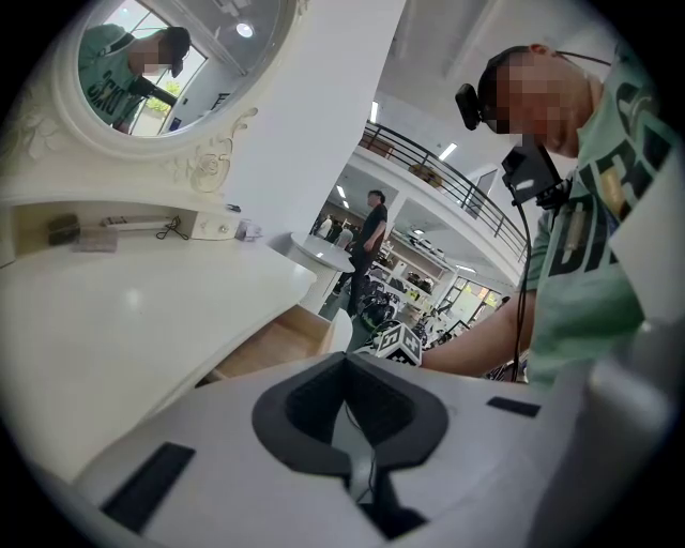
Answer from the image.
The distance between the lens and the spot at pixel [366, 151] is 3.171 m.
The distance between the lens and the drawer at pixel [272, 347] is 0.366 m.
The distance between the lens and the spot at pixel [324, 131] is 0.811 m.
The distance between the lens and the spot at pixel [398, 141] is 3.364 m.
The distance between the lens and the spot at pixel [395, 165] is 3.209 m.
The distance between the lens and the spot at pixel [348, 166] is 3.502 m.
